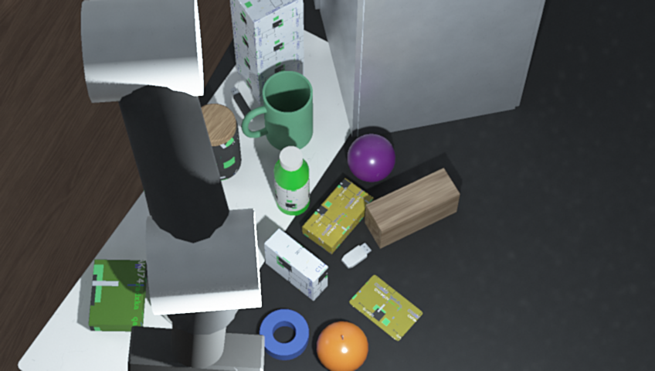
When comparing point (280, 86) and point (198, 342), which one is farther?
point (280, 86)

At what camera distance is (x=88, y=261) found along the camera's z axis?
9.221ft

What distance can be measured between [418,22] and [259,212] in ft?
1.221

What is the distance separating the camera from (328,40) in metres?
2.164

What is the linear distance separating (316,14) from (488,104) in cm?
29.9

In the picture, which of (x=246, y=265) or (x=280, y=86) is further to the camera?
(x=280, y=86)

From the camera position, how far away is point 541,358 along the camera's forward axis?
1959 millimetres

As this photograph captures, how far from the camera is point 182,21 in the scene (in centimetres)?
127.2

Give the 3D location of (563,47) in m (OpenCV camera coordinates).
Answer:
(0.347, -0.203, 2.173)

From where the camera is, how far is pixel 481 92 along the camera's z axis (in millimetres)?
2061

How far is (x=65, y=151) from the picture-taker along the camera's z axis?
9.565 feet

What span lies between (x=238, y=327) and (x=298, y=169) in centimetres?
22.7

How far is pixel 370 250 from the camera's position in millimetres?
2021

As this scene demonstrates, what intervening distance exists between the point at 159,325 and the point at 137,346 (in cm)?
51.3

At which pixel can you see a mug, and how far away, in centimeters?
(285, 99), 208.9 centimeters

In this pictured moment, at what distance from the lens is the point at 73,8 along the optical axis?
306.4cm

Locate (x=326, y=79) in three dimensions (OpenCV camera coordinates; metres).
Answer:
(-0.002, -0.154, 2.145)

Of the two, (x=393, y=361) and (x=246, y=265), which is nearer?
(x=246, y=265)
